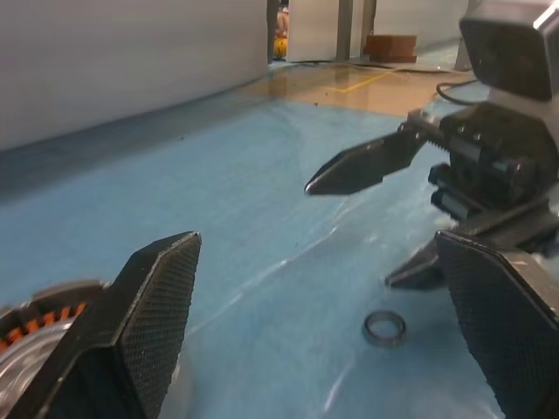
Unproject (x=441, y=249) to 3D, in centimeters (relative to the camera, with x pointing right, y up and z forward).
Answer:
(4.7, -1.1, 10.1)

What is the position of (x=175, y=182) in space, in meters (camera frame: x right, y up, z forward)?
(-0.108, 0.031, 0.352)

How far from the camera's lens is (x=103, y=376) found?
5.9 centimetres

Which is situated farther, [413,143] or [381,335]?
[413,143]

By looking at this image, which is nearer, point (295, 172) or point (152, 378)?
point (152, 378)

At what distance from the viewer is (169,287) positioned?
79 mm

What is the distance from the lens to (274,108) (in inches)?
23.18

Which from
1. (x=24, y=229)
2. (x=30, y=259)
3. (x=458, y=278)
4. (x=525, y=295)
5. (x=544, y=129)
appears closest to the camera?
(x=525, y=295)

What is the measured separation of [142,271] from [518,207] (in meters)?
0.165

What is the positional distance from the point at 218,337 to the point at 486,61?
7.74 inches

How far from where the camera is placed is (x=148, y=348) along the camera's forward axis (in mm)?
68

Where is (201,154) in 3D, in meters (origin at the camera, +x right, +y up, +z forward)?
(-0.098, 0.072, 0.420)

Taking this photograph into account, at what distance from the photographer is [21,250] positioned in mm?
260

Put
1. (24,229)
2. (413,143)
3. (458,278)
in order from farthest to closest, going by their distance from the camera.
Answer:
(24,229)
(413,143)
(458,278)

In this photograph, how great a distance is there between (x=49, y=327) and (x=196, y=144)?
1.094 feet

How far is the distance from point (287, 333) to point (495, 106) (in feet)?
0.547

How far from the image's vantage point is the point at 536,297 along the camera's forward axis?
0.065 metres

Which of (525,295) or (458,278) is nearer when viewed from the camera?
(525,295)

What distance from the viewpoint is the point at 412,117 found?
0.675ft

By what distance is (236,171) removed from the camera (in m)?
0.369

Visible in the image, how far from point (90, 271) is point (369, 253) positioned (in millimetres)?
192

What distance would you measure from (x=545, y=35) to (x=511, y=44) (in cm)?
1.4

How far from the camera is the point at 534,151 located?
160 millimetres
